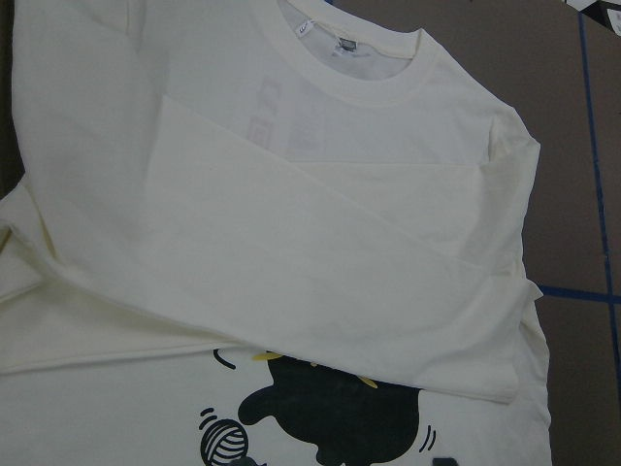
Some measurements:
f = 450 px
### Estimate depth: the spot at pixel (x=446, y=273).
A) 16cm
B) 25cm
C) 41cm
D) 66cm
C

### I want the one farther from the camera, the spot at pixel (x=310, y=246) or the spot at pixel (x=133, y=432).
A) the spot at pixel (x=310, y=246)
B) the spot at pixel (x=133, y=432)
A

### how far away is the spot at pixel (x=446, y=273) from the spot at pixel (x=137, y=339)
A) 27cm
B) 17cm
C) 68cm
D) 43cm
A

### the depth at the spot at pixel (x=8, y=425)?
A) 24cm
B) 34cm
A

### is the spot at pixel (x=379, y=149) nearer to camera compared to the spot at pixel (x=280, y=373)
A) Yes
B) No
B

